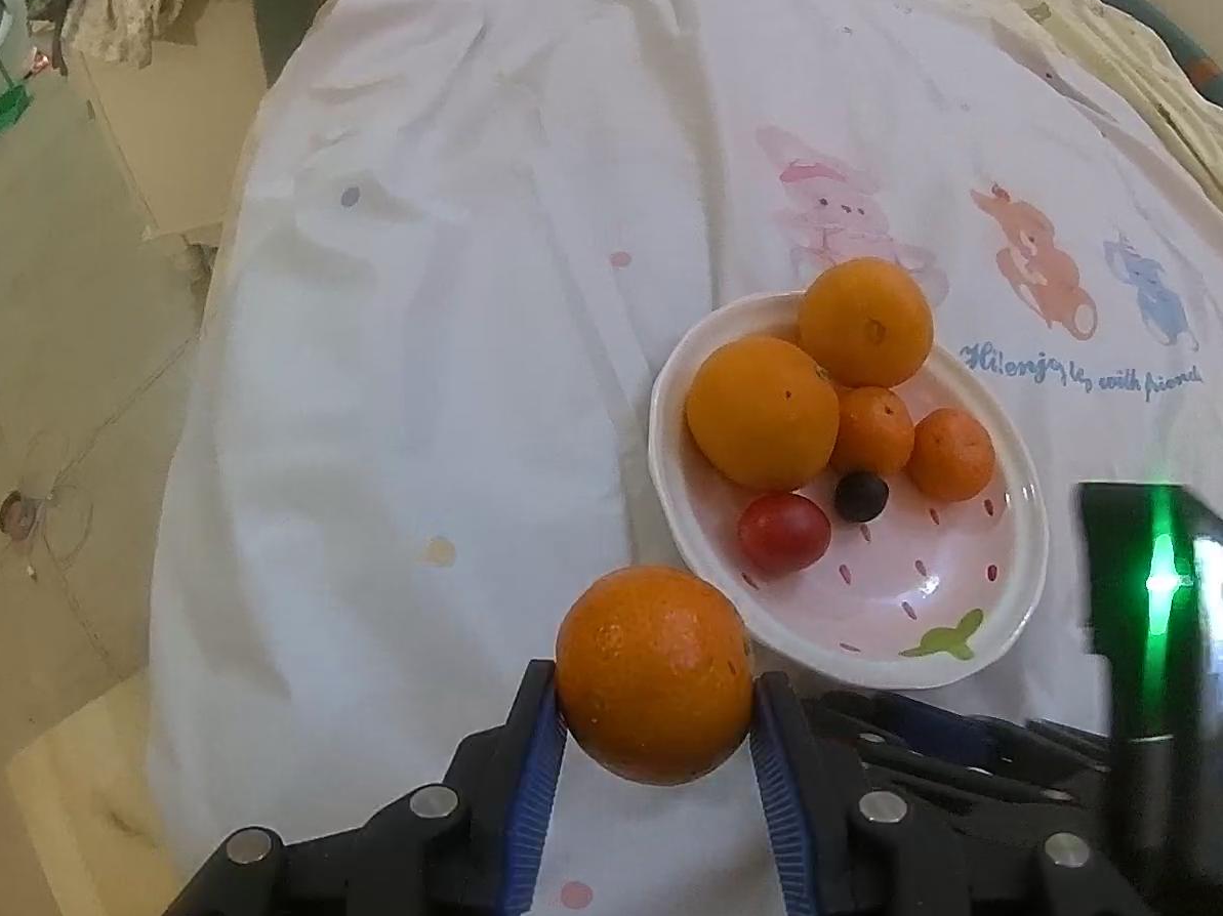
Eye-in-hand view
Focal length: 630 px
Input: A robot must accept the correct claim about distance to the camera. Which does it accept: the orange at (x=654, y=684) is nearer or the red tomato at (x=785, y=532) is nearer?
Output: the orange is nearer
Input: Towing the orange at (x=654, y=684) and the red tomato at (x=785, y=532) away from the lens together, is the red tomato at (x=785, y=532) the trailing one?
Output: no
Input: Panning which way, right or left, would be a mistake if you want the pink strawberry-print plate at (x=916, y=596) centred in the shot?
Output: left
